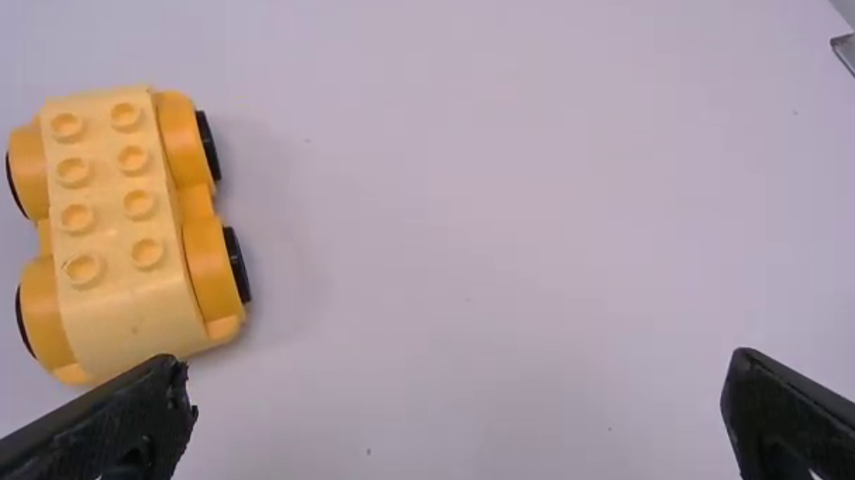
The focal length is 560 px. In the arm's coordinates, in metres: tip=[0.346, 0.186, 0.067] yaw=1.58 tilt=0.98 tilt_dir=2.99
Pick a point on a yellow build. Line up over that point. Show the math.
Yellow build: at (135, 276)
Where the gripper would land: (388, 434)
Offset right in the image ≈ -0.076 m
Offset up in the image ≈ 0.036 m
Image right, in the arm's axes = (cos(yaw), sin(yaw)) = (cos(1.58), sin(1.58)) = (-0.009, 1.000)
Image up, in the arm's axes = (-sin(yaw), cos(yaw)) = (-1.000, -0.009)
Move = offset right × image right + offset up × image up = -0.076 × (-0.009, 1.000) + 0.036 × (-1.000, -0.009) = (-0.035, -0.076) m
Target = tip + move = (0.346, 0.186) + (-0.035, -0.076) = (0.311, 0.110) m
Length of the move = √((-0.035)² + (-0.076)²) = 0.084 m
Already lined up (within 0.02 m)? 0.084 ≥ 0.02, so no
